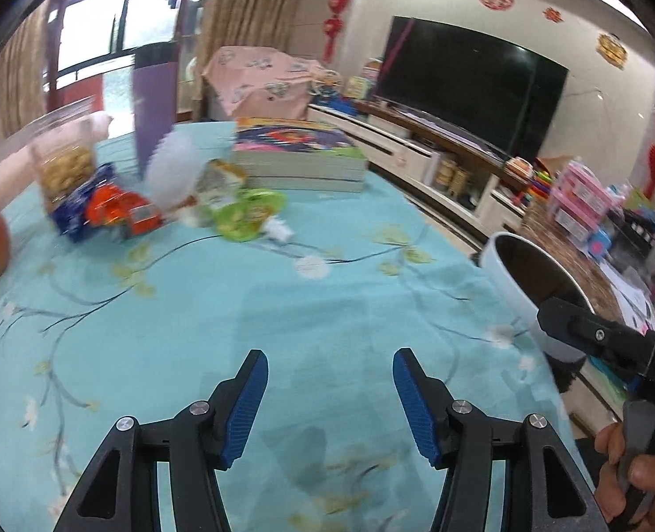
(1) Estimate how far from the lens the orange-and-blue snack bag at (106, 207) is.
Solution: 20.1 cm
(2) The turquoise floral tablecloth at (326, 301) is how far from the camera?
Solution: 22.1 cm
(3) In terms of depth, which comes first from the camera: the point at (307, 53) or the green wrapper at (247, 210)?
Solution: the green wrapper at (247, 210)
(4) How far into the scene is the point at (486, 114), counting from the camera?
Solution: 114.0 cm
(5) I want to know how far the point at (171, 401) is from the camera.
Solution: 13.3 cm
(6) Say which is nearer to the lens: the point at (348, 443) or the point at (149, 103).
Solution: the point at (348, 443)
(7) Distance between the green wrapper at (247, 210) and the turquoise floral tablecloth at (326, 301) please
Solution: 12.2 cm
